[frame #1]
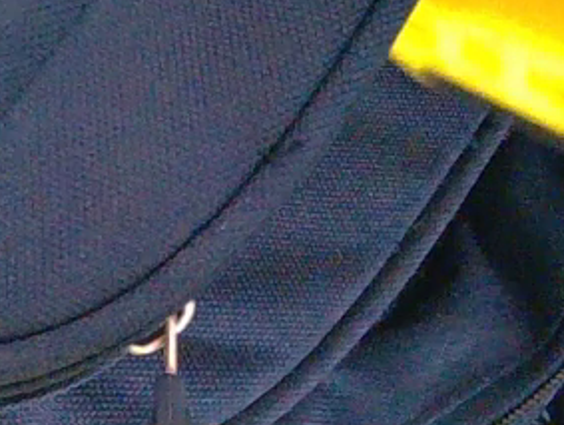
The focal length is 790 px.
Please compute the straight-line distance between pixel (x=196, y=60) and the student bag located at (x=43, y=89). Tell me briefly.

Around 21 millimeters, point to point.

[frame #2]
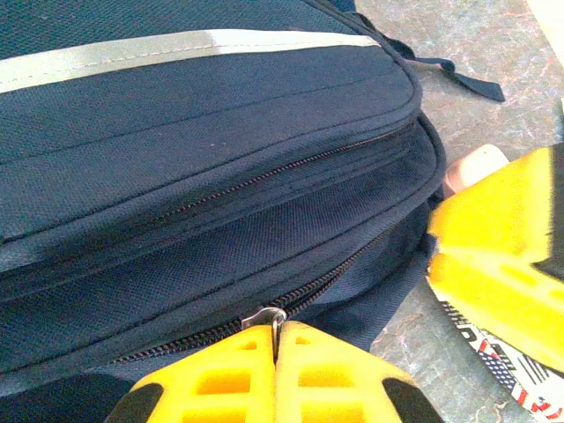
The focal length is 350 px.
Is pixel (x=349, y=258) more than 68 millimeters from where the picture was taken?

Yes.

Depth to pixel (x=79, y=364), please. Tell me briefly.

Roughly 82 millimeters.

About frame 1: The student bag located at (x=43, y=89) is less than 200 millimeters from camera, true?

Yes.

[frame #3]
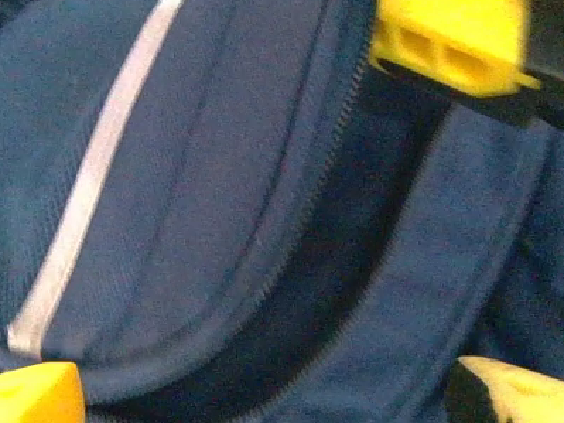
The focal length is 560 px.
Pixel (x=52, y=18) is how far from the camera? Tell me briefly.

I'd say 207 millimeters.

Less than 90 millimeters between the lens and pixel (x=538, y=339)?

No.

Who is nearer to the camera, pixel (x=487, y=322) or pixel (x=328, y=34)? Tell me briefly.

pixel (x=328, y=34)

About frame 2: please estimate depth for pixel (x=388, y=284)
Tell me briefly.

Pixel (x=388, y=284) sits about 197 millimeters away.

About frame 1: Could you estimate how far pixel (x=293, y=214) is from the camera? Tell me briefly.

Maybe 125 millimeters.

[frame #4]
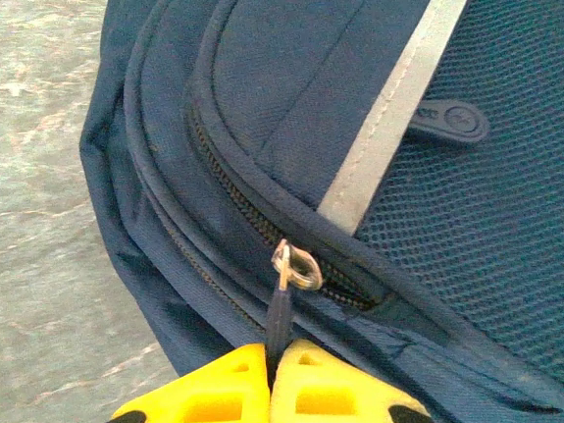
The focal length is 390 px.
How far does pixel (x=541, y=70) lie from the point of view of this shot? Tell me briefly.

It's roughly 124 millimeters from the lens.

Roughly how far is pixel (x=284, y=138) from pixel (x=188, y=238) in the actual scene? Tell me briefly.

Close to 41 millimeters.

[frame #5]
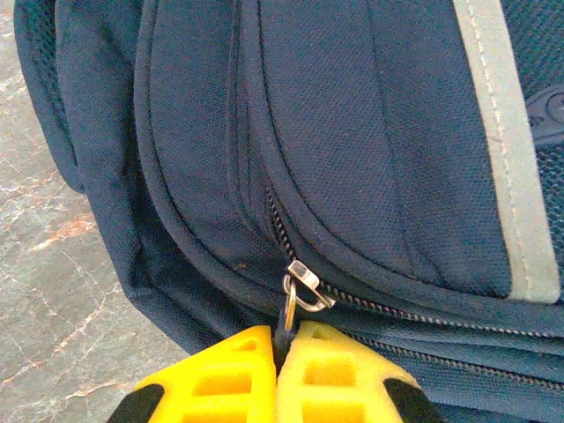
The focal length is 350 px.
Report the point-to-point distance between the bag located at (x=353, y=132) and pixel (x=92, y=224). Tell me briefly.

Close to 165 millimeters.

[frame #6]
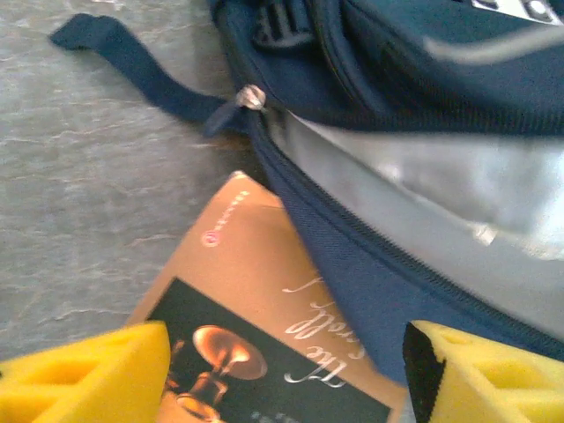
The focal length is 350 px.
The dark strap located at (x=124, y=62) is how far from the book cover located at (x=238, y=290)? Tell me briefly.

Roughly 154 millimeters.

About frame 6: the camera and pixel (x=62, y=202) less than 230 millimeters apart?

Yes.

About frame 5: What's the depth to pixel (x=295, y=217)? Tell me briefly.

Its depth is about 80 millimeters.

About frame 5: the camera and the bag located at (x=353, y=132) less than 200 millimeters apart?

Yes.

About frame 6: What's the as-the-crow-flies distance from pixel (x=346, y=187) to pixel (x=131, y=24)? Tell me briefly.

Around 188 millimeters, point to point.

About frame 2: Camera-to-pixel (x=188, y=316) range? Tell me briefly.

Roughly 93 millimeters.

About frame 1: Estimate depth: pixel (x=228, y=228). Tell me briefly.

104 millimeters.

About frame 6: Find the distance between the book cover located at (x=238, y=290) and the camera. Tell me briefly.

I'd say 177 millimeters.

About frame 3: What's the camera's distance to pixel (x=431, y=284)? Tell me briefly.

187 millimeters from the camera.

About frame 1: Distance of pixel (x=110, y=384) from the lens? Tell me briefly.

Approximately 116 millimeters.

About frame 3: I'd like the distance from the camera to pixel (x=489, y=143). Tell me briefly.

The depth is 206 millimeters.

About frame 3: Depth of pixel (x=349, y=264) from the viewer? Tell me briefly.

Looks like 188 millimeters.

